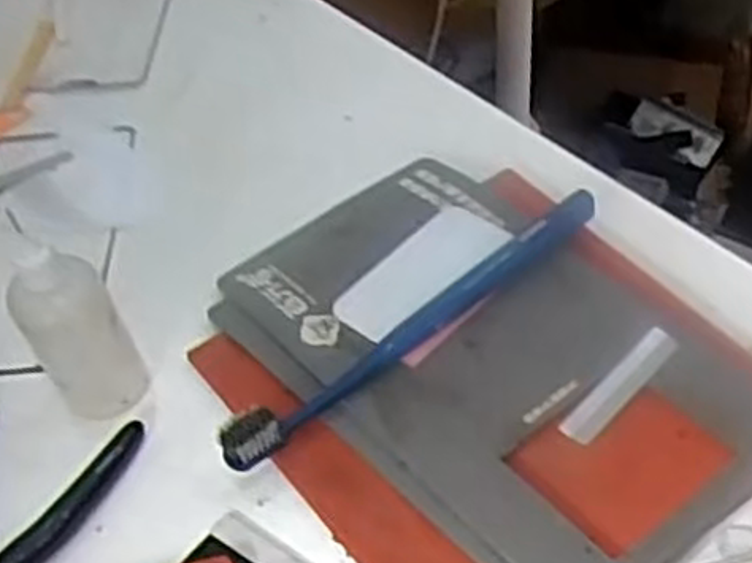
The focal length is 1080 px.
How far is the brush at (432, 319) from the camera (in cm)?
43.2
